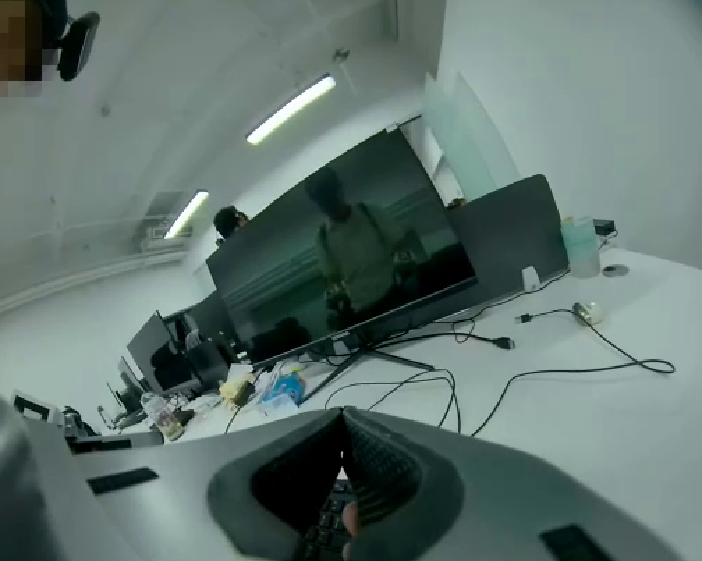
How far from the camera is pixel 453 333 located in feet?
1.407

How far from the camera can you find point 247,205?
3140mm

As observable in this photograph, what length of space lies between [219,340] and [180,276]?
4.158 meters

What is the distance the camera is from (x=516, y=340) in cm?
30.7

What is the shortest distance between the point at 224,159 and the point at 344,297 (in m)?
3.880

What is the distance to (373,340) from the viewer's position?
55.7 centimetres

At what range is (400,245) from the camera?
0.397 m

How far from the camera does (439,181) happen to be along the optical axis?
292.7 centimetres

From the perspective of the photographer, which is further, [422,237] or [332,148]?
[332,148]

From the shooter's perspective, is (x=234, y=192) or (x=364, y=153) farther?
(x=234, y=192)

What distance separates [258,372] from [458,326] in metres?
0.742

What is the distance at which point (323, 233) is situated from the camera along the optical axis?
17.19 inches

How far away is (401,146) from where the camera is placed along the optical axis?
378mm

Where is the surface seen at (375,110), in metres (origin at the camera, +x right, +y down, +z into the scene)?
(0.333, -2.269, 2.429)

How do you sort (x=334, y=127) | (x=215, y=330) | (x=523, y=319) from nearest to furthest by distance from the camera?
1. (x=523, y=319)
2. (x=215, y=330)
3. (x=334, y=127)

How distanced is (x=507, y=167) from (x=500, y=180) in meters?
0.140

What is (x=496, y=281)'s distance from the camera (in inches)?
17.49

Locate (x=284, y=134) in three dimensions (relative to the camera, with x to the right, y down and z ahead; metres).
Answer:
(-0.943, -2.174, 2.727)

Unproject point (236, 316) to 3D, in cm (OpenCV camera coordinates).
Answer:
(-31.8, 9.5, 52.7)

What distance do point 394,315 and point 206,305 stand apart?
1067 mm

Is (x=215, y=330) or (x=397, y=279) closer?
(x=397, y=279)

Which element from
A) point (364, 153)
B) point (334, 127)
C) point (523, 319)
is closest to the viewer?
point (523, 319)

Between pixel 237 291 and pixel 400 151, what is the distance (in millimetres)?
506
